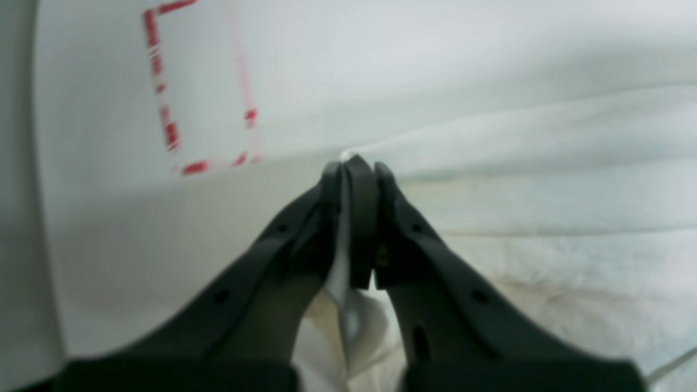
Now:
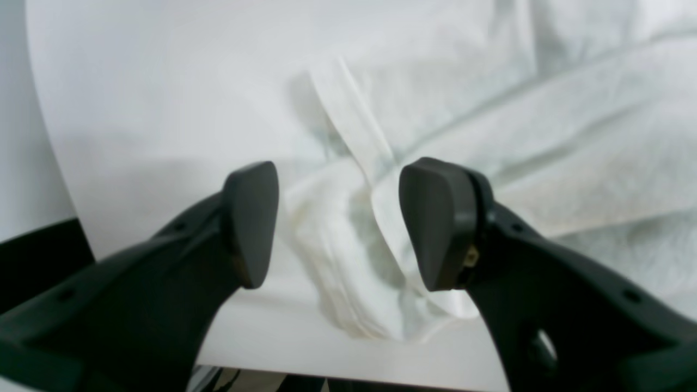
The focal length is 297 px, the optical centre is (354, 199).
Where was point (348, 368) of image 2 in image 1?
out of view
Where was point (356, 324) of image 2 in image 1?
out of view
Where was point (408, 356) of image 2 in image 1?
out of view
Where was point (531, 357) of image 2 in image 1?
on the gripper
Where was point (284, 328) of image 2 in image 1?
out of view
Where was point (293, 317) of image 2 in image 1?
out of view
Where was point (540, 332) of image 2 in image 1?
on the gripper
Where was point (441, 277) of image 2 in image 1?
on the gripper
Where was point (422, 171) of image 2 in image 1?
on the gripper
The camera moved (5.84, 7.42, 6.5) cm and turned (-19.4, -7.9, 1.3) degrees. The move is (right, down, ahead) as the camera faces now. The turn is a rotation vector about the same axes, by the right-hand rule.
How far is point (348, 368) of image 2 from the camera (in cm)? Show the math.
In image 1: out of view, so can't triangulate
Depth by eye ≈ 22.6 cm
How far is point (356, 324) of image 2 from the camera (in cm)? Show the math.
In image 1: out of view, so can't triangulate
Depth by eye ≈ 19.5 cm
